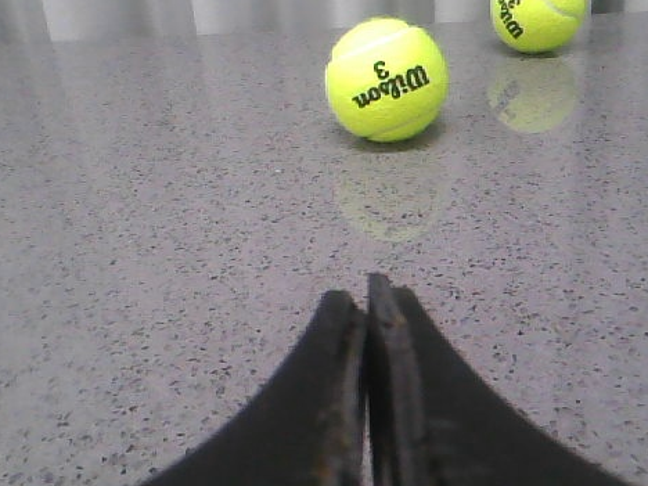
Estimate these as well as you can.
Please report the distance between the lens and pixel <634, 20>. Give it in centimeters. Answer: about 55.9 centimeters
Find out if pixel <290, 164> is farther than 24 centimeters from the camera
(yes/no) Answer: yes
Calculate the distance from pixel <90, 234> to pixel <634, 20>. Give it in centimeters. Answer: about 48.2 centimeters
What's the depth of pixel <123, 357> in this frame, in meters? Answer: about 0.234 meters
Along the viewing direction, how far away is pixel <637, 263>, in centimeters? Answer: about 25.4 centimeters
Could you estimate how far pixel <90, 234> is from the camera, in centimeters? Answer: about 30.9 centimeters
